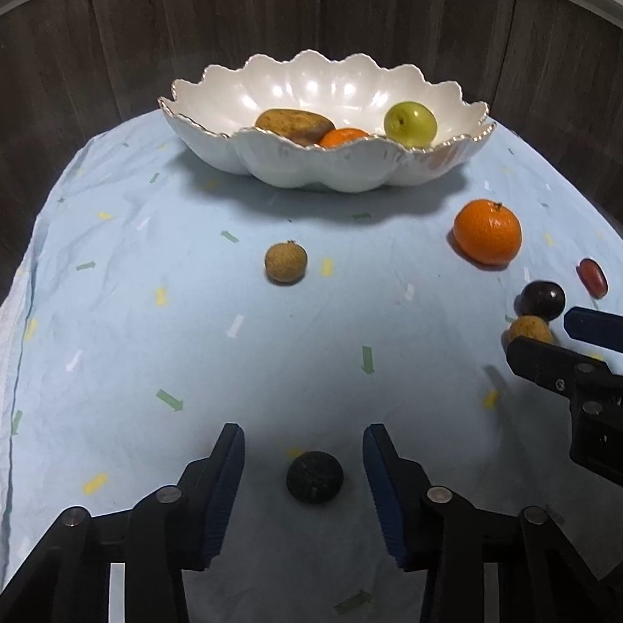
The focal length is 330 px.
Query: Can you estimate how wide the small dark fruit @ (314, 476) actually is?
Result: 2.2 cm.
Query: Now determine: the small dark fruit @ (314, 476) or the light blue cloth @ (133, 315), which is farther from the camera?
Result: The light blue cloth.
